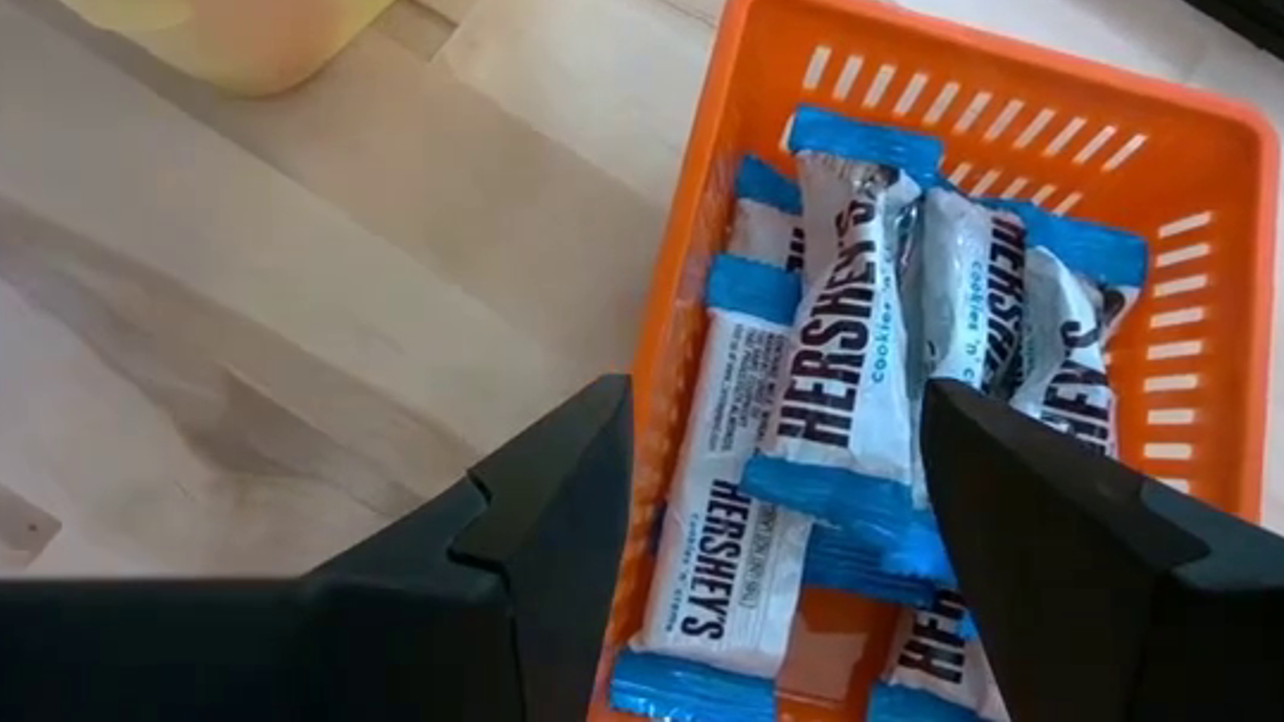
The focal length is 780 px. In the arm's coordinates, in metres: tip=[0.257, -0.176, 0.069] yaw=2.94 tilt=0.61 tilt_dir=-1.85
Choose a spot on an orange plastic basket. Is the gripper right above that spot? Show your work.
Orange plastic basket: pixel (1206, 222)
Going straight down, the gripper lands at: (769, 438)
Gap right in the image ≈ 0.092 m
Gap up in the image ≈ 0.044 m
Image right, in the arm's axes = (cos(yaw), sin(yaw)) = (cos(2.94), sin(2.94)) = (-0.980, 0.200)
Image up, in the arm's axes = (-sin(yaw), cos(yaw)) = (-0.200, -0.980)
Move = gap right × image right + gap up × image up = 0.092 × (-0.980, 0.200) + 0.044 × (-0.200, -0.980) = (-0.099, -0.025) m
Target = tip + move = (0.257, -0.176) + (-0.099, -0.025) = (0.158, -0.201) m
Distance to move = √((-0.099)² + (-0.025)²) = 0.102 m
Lined up (within 0.02 m)? 0.102 ≥ 0.02, so no
